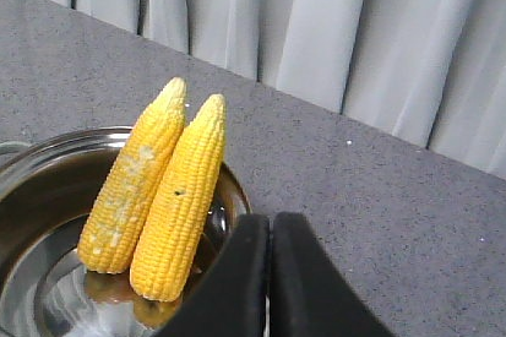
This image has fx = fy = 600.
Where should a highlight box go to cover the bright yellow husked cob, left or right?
left
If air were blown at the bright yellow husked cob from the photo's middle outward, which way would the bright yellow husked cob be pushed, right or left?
left
